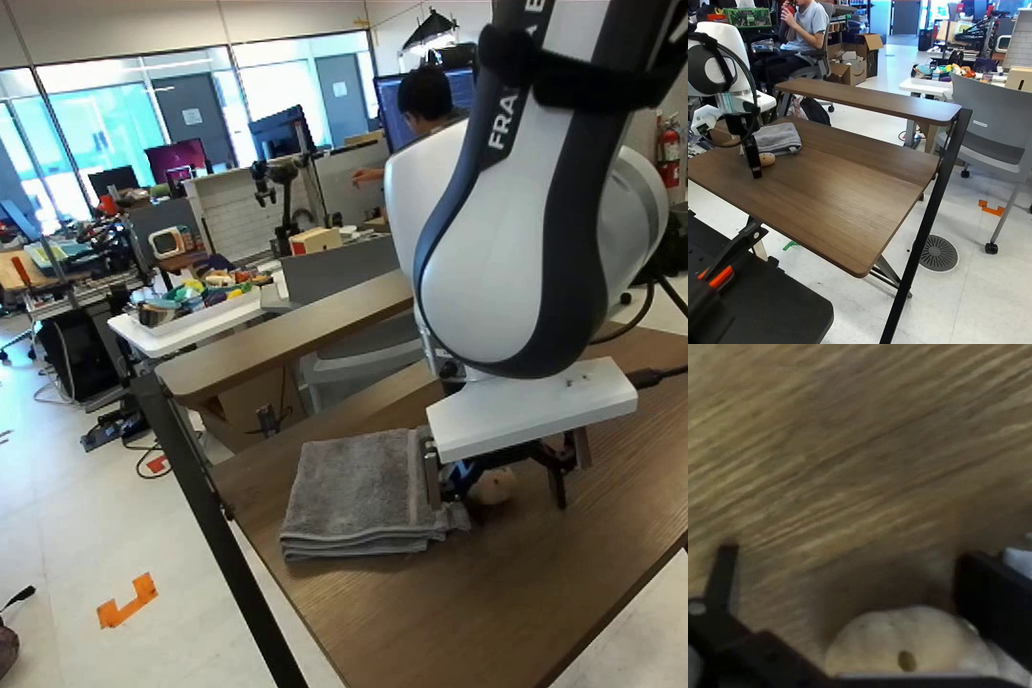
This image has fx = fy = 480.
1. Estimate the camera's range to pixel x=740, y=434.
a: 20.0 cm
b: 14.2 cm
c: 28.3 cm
b
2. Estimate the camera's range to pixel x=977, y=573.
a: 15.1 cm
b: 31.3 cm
a
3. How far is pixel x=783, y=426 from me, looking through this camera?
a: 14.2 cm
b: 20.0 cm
a
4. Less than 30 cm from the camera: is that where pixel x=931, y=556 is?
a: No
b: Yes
b
